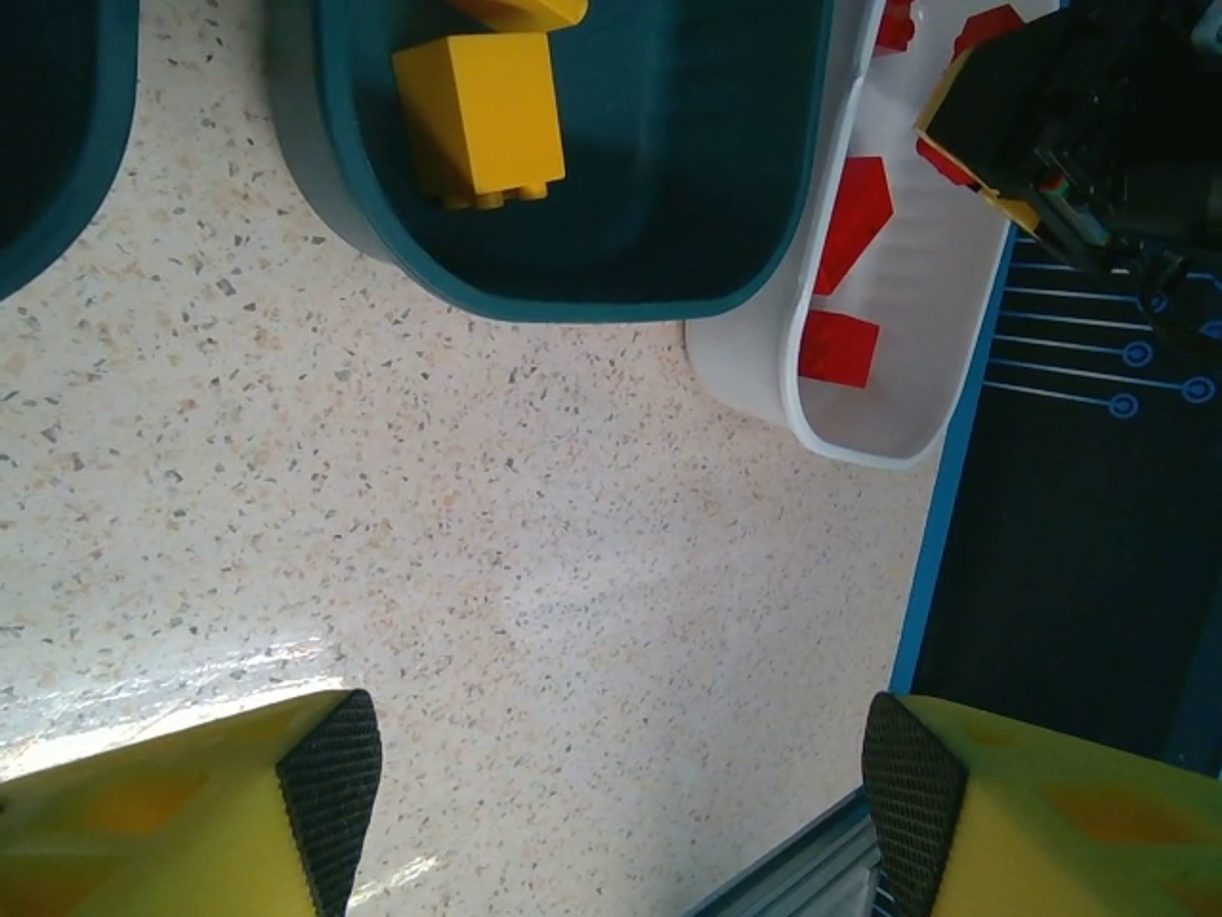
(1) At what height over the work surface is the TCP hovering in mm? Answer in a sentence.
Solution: The drop is 158 millimeters.
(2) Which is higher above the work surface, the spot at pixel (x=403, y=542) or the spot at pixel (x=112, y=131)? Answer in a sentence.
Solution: It's the spot at pixel (x=112, y=131).
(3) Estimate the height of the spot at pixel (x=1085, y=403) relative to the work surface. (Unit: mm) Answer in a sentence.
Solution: Its height is 66 millimeters.
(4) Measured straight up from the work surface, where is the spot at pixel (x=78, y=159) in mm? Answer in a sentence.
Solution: Its height is 66 millimeters.
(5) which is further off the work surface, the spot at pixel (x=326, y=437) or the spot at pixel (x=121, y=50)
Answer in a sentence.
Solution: It's the spot at pixel (x=121, y=50).
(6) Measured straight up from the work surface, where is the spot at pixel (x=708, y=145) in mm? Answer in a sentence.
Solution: It's 32 millimeters up.
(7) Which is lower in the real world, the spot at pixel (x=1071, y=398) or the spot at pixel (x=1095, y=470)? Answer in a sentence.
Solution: The spot at pixel (x=1071, y=398) is lower.
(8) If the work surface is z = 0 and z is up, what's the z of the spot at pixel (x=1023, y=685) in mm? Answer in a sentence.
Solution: Its height is 76 millimeters.
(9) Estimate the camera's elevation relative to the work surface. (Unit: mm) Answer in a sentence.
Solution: The camera is at 214 millimeters.
